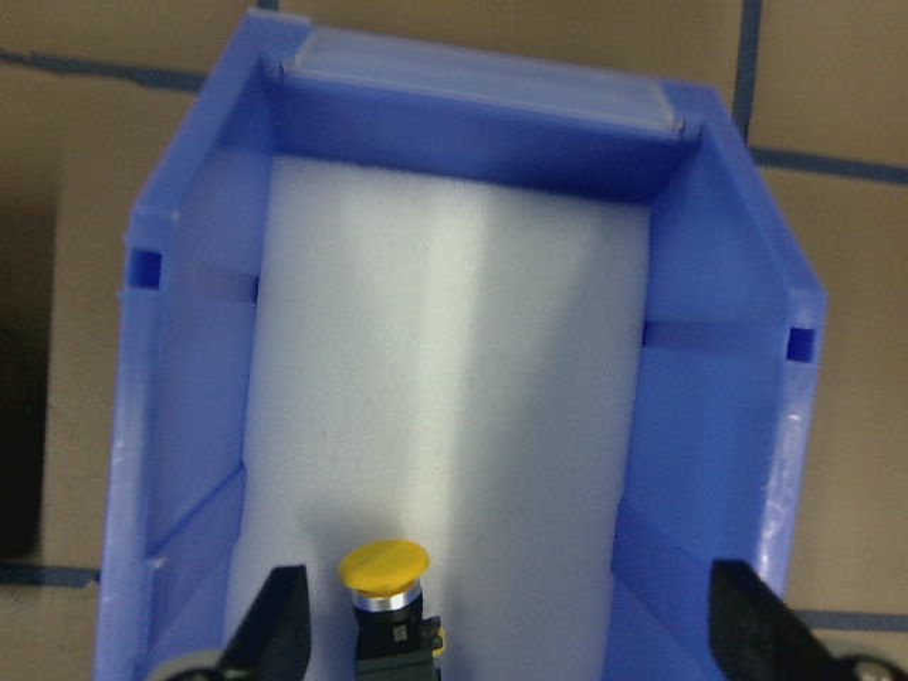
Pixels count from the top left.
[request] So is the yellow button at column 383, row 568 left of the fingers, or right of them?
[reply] Left for the yellow button at column 383, row 568.
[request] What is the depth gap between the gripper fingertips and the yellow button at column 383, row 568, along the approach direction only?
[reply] Approx. 0.110 m.
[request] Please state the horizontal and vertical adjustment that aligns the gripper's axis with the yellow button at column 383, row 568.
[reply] It's 0.043 m left and 0.050 m down in the gripper's frame.
